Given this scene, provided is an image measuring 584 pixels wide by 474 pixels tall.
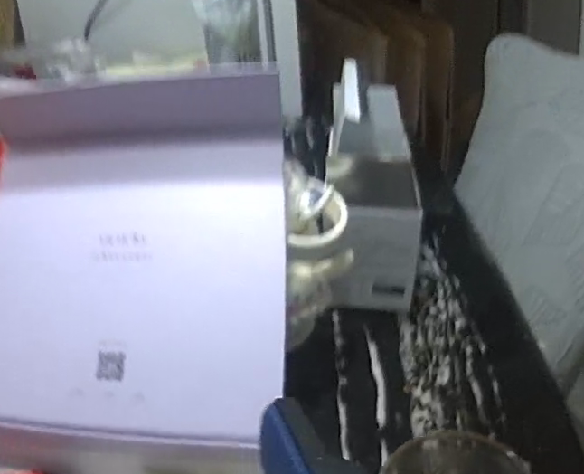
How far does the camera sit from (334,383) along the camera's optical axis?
0.453 m

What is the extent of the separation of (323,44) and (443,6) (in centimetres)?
252.8

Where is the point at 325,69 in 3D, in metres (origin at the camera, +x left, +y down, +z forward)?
(-0.091, -0.379, 1.244)

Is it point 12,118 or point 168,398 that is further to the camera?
point 12,118

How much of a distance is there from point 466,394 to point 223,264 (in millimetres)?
238

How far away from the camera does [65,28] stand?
2.985ft

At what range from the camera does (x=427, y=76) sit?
1.076m

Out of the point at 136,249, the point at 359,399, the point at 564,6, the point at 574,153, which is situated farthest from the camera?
the point at 564,6

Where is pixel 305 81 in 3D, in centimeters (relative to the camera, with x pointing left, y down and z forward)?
(-4.0, -33.9, 120.4)

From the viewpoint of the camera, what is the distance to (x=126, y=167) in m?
0.394

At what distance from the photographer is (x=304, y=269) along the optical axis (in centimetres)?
41.9

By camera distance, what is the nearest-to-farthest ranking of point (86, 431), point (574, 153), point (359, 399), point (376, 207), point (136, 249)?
1. point (86, 431)
2. point (136, 249)
3. point (359, 399)
4. point (376, 207)
5. point (574, 153)

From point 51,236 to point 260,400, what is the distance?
7.39 inches

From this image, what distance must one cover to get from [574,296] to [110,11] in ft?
2.784

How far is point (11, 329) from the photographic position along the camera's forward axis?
1.129ft

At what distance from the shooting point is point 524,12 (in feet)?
7.250

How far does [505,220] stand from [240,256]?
51.4cm

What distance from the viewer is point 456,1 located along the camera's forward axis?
3201 mm

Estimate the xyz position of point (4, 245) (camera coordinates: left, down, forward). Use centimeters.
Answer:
(20.8, 0.6, 36.8)

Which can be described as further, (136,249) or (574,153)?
(574,153)

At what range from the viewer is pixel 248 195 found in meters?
0.385

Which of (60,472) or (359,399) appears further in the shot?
(359,399)

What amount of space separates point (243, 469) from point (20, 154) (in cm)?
29.2
